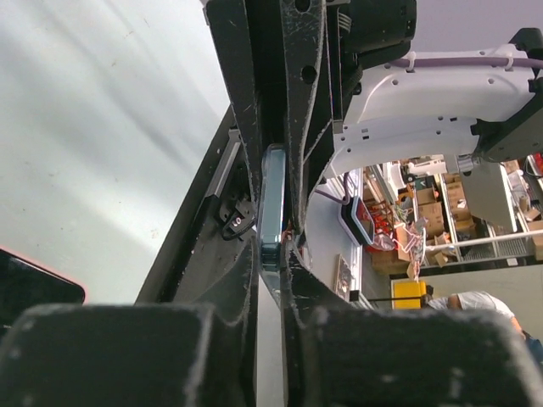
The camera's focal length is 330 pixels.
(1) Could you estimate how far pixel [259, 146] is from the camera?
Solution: 17.3 cm.
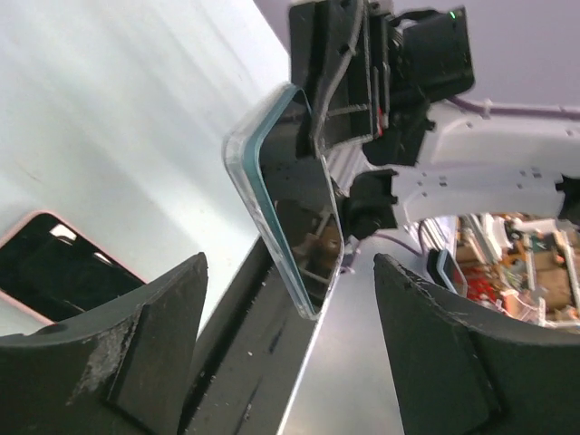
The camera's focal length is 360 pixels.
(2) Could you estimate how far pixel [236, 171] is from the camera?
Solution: 16.5 cm.
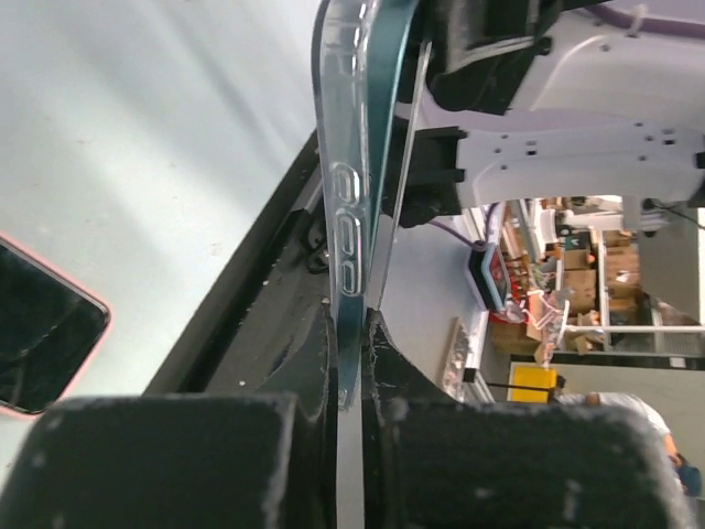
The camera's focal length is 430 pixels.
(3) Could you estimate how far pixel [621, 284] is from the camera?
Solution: 402.2 cm.
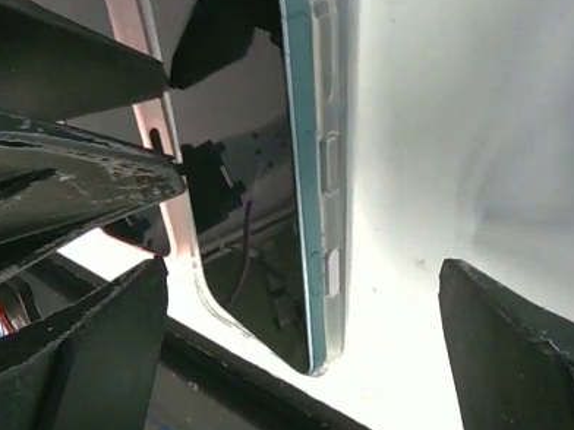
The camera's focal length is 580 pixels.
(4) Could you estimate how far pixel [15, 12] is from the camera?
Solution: 16.7 cm.
